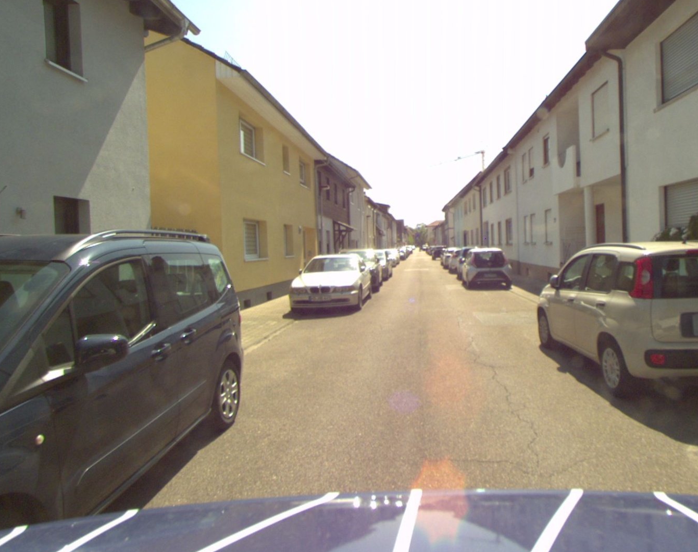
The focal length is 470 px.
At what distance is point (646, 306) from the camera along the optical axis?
3.97 meters

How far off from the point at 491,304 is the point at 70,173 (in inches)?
387

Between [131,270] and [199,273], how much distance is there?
87 cm

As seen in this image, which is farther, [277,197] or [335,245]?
[335,245]

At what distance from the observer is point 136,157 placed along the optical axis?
868cm

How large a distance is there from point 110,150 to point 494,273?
12.4 meters

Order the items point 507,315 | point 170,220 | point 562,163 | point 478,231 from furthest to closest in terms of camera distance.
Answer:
1. point 478,231
2. point 562,163
3. point 170,220
4. point 507,315

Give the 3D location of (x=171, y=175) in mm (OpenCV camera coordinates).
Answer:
(-3993, -2344, 11629)

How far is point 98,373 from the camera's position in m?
2.74

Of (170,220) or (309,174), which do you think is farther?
(309,174)

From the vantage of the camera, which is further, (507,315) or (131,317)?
(507,315)

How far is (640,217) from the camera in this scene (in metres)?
9.39

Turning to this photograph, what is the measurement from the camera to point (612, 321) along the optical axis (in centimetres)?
438

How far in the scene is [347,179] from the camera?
2808 cm

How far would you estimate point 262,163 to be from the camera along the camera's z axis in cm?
1476

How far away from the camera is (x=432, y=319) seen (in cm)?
1055

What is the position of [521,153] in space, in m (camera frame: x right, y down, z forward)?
(8.24, -5.79, 21.25)

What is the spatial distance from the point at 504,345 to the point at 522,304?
5.53m

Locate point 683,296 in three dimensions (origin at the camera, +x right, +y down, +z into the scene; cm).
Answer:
(341, 22, 437)

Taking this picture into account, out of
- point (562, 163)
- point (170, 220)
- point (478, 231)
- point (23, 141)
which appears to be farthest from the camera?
point (478, 231)

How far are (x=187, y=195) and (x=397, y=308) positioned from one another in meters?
5.90

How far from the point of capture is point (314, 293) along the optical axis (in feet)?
38.2

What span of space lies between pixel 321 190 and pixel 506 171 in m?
10.7
